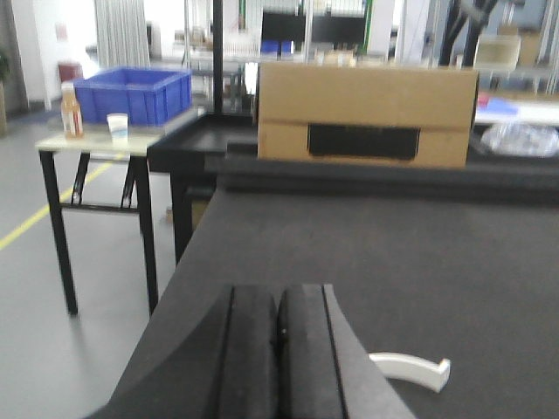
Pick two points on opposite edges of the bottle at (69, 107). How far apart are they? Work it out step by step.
Physical span ≈ 18.0 cm
Endpoints: (66, 82), (74, 137)
Span in the image = √((74 − 66)² + (137 − 82)²) = 56 px
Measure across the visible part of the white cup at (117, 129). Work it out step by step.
Physical span ≈ 9.3 cm
Endpoints: (117, 113), (117, 141)
Span in the image = 141 − 113 = 28 px
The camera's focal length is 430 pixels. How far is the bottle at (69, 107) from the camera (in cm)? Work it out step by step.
Distance = focal length × physical span ÷ span in the image = 430 × 18.0 ÷ 56 = 138.2 cm
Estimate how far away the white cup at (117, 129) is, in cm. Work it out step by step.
Distance = focal length × physical span ÷ span in the image = 430 × 9.3 ÷ 28 = 142.8 cm
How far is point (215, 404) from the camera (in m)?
0.069
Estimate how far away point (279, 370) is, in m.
0.080
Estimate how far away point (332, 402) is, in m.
0.070
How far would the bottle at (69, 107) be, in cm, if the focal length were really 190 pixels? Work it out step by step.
Distance = focal length × physical span ÷ span in the image = 190 × 18.0 ÷ 56 = 61.1 cm
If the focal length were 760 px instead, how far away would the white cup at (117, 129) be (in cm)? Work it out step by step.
Distance = focal length × physical span ÷ span in the image = 760 × 9.3 ÷ 28 = 252.4 cm
